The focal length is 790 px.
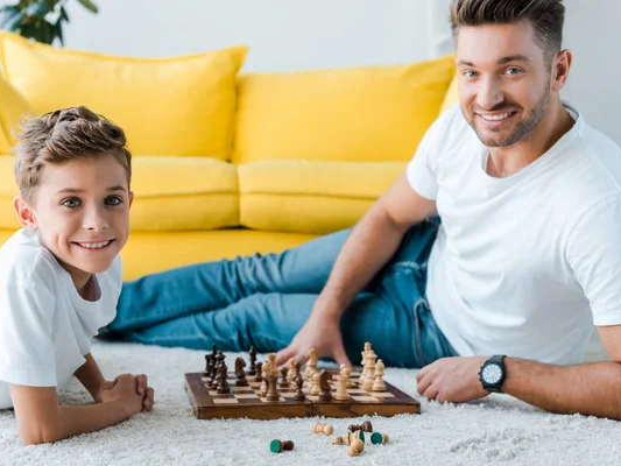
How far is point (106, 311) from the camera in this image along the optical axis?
5.29 ft

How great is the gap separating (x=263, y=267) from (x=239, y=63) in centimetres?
142

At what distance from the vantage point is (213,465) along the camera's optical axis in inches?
49.3

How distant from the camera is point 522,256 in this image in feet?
5.39

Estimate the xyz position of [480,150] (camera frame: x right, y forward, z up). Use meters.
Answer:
(0.39, 1.84, 0.19)

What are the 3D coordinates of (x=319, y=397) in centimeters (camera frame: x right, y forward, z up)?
(2, 161, -33)

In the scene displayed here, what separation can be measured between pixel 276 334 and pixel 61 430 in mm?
955

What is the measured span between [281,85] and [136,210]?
113 cm

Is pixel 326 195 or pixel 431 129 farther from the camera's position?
pixel 326 195

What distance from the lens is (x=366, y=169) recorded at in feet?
9.11

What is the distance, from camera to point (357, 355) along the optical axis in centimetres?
217

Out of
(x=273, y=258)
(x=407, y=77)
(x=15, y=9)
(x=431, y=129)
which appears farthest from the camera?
(x=15, y=9)

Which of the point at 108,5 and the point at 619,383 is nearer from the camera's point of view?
the point at 619,383

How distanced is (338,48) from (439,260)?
277cm

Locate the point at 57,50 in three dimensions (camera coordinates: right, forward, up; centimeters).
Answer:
(-109, 341, 79)

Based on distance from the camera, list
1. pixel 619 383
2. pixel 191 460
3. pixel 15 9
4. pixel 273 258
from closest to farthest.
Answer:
pixel 191 460
pixel 619 383
pixel 273 258
pixel 15 9

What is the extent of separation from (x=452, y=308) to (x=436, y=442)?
59cm

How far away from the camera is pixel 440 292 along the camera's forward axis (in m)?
2.01

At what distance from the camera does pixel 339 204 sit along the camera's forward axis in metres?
2.68

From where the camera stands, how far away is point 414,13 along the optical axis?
14.6 ft

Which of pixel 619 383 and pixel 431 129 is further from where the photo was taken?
pixel 431 129

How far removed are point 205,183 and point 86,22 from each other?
2.24 metres

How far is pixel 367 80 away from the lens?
3.34 m
